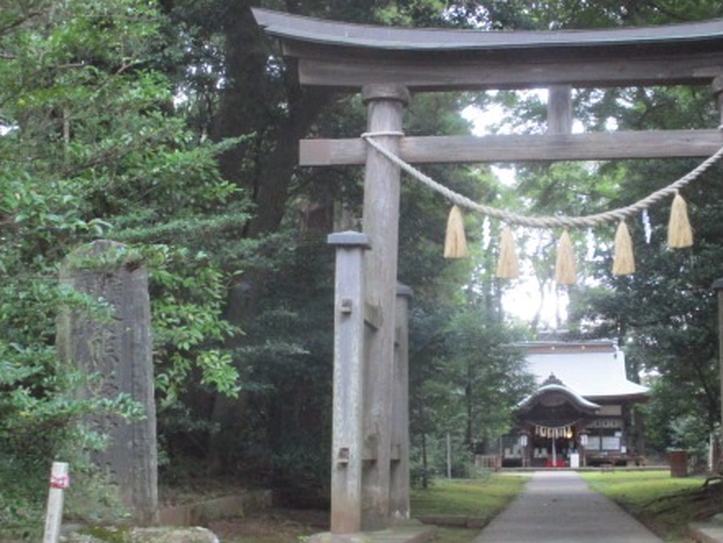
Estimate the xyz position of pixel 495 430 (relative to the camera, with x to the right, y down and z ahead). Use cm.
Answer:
(475, 561, 3562)

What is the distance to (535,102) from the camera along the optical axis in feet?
66.6

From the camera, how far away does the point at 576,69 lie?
11397 mm

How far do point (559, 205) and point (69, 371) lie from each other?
62.4ft

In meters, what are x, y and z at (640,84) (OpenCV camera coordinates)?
(3.18, -2.13, 11.62)

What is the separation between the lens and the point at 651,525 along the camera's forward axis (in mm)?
14929

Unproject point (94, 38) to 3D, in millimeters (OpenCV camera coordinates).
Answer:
(-2023, -1761, 7876)

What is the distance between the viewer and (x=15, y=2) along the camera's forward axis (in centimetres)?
616

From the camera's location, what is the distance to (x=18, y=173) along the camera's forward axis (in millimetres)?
5393

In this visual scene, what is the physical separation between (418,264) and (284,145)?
10.2 ft

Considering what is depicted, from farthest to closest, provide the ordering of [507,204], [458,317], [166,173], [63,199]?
[507,204] → [458,317] → [166,173] → [63,199]

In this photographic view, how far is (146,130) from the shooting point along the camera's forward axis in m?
8.41

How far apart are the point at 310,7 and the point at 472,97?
22.5 ft

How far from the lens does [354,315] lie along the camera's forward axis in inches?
395

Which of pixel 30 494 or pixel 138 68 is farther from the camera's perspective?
pixel 138 68

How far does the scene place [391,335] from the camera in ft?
36.7

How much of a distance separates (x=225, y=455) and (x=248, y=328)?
8.46 ft

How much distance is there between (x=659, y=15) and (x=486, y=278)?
27.6 meters

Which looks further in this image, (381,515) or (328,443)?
(328,443)

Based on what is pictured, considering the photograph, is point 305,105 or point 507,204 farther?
point 507,204

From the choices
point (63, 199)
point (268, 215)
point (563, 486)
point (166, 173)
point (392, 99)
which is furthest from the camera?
point (563, 486)

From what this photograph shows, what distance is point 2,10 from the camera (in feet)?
20.0

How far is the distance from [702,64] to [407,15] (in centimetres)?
522
